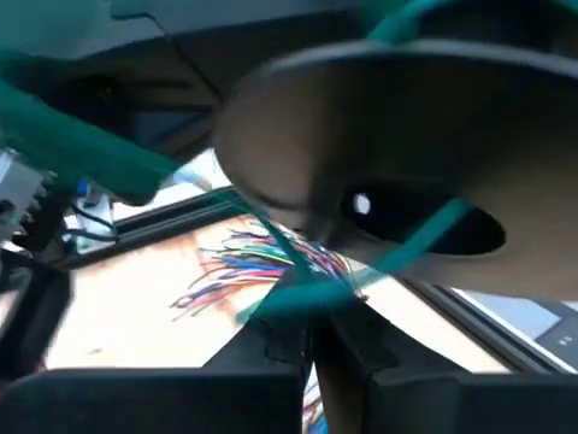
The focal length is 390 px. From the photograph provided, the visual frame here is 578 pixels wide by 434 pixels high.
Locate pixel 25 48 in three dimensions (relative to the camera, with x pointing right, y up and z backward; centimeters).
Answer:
(-5.2, 3.3, -7.4)

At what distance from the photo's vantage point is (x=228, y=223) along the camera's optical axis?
58.6 centimetres

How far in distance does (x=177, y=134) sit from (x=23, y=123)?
0.033 m

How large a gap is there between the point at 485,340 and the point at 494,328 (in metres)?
0.013

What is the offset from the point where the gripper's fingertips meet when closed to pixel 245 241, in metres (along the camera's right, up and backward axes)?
(-0.065, -0.014, -0.415)

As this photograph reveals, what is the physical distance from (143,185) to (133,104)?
2.2 centimetres

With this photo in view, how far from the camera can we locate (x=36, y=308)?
0.354 feet

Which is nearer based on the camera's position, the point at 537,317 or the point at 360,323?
the point at 360,323

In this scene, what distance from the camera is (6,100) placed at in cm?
7.8

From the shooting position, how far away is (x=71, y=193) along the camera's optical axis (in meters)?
0.112

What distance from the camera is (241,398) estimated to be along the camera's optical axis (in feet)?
0.113

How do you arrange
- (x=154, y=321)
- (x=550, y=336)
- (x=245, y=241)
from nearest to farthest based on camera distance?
1. (x=154, y=321)
2. (x=245, y=241)
3. (x=550, y=336)

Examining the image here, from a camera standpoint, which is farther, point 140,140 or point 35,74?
point 140,140

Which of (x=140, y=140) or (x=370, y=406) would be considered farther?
(x=140, y=140)

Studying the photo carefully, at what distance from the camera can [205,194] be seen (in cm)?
64.4

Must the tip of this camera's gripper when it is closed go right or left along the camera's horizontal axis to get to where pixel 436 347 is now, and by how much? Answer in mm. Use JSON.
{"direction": "right", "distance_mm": 128}

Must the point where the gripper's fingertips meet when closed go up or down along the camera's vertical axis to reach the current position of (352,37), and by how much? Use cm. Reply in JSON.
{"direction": "up", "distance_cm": 5.1}

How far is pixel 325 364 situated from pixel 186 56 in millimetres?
69

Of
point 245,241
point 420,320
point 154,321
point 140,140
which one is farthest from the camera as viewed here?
point 245,241

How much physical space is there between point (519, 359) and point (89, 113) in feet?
1.166

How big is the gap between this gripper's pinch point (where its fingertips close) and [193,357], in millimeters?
305

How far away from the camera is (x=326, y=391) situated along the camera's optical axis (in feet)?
0.269

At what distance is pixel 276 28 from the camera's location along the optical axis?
0.069m

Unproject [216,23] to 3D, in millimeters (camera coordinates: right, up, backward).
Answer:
(-13, 35, -69)

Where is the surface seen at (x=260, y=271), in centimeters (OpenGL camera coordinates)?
(-3.4, -6.6, -46.6)

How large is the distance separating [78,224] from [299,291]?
554 mm

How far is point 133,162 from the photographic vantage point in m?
0.103
